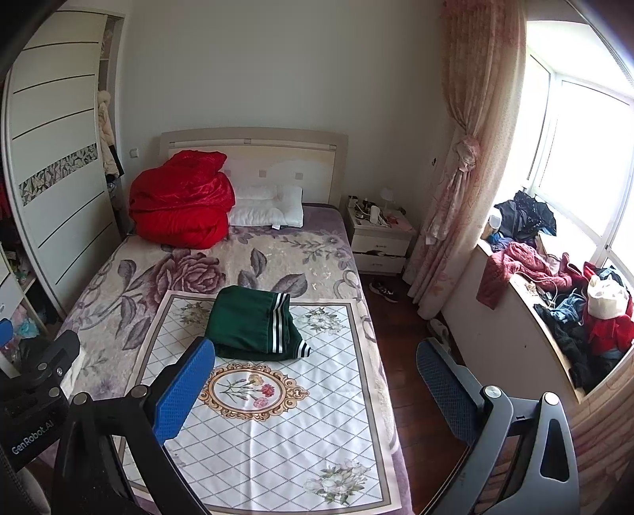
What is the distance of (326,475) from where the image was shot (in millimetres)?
632

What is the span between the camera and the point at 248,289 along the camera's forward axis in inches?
48.37

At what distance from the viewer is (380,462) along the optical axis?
680mm

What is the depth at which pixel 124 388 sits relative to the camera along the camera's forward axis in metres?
0.71

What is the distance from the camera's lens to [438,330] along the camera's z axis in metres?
2.25

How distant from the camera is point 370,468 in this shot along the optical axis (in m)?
0.66

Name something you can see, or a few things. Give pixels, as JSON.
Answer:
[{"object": "window ledge", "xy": [528, 294]}]

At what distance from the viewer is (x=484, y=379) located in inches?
61.06
